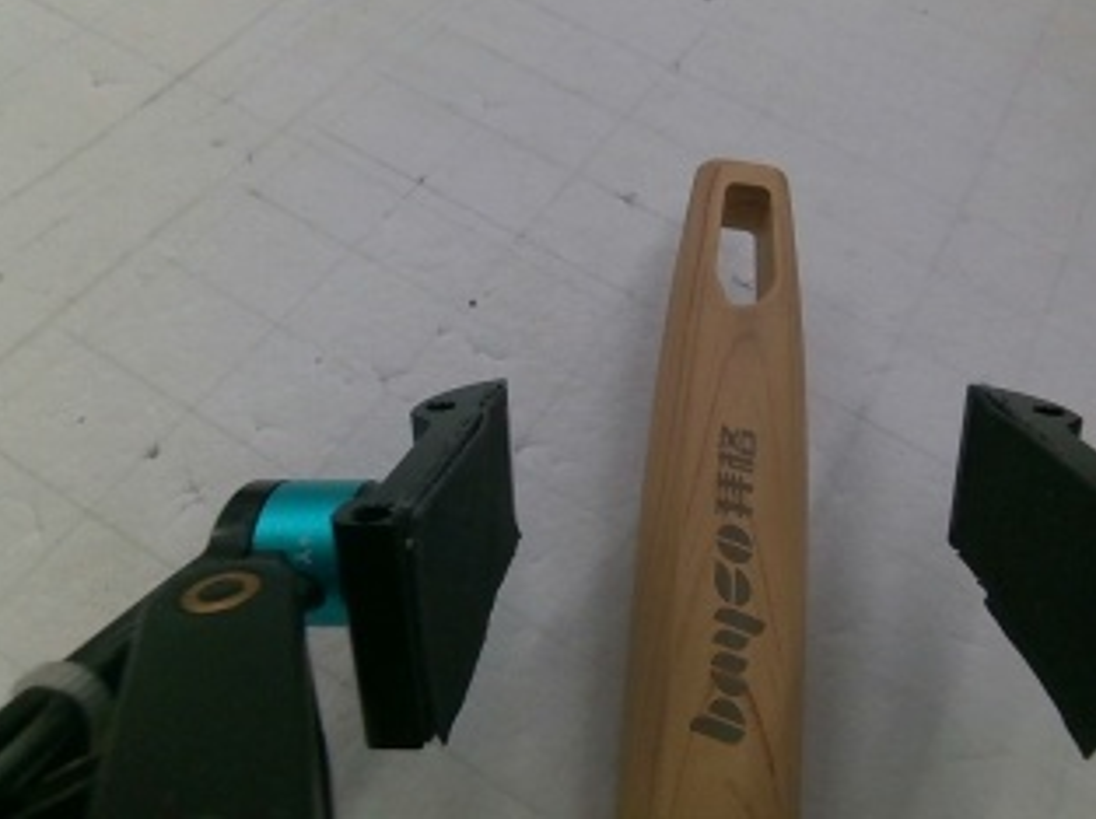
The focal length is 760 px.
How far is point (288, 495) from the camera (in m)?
0.076
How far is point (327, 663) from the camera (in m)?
0.090
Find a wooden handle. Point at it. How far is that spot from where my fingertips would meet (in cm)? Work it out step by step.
Where the fingertips would meet: at (727, 448), depth ≈ 11.4 cm
Wooden handle: at (709, 754), depth ≈ 8.8 cm
Forward = object depth - fingertip depth = 8.8 - 11.4 = -2.6 cm
Right of the fingertips ≈ -0.4 cm
Down from the fingertips ≈ 3.4 cm
Distance = sqrt(forward^2 + right^2 + down^2) = sqrt((-2.6)^2 + (-0.4)^2 + 3.4^2) = 4.3 cm
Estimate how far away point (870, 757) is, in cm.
10.9
